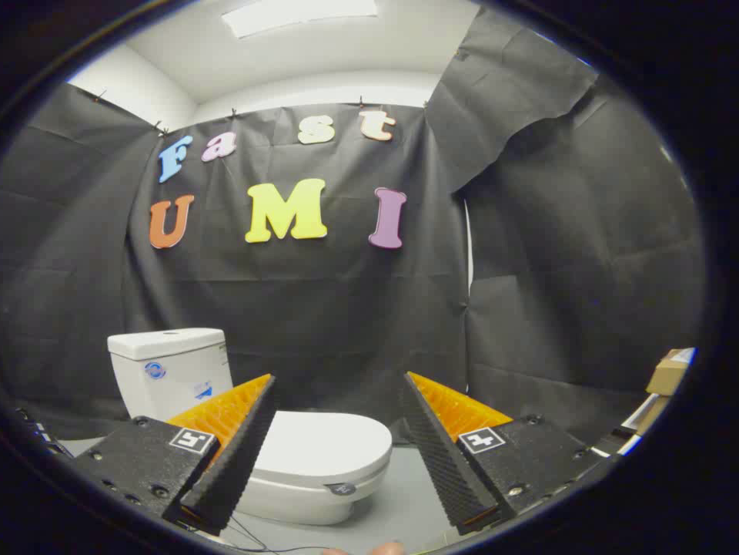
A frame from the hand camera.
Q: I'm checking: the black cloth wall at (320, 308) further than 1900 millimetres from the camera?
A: No.
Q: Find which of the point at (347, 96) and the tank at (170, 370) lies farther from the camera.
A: The point at (347, 96).
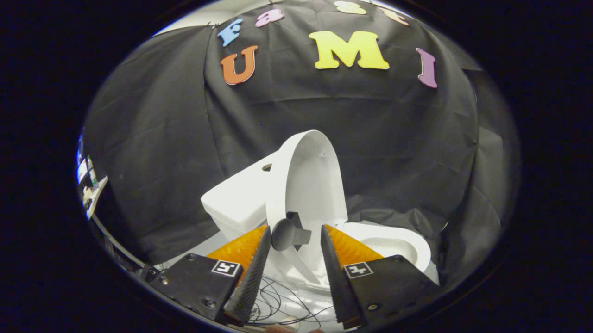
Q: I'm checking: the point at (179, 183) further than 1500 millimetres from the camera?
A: No.
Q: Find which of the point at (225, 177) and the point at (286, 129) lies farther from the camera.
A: The point at (225, 177).
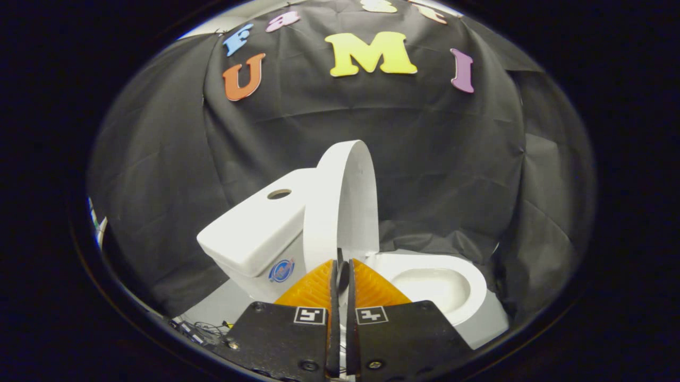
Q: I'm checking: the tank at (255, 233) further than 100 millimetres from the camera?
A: Yes.
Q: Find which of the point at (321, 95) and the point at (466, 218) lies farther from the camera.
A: The point at (466, 218).
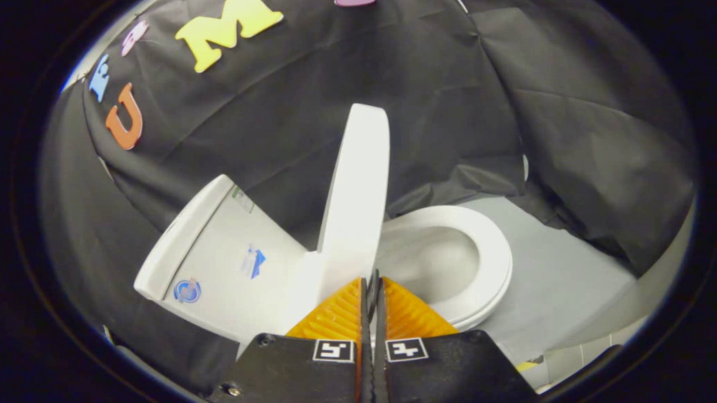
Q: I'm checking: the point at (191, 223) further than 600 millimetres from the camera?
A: No.
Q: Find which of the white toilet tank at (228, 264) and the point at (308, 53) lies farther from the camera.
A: The point at (308, 53).
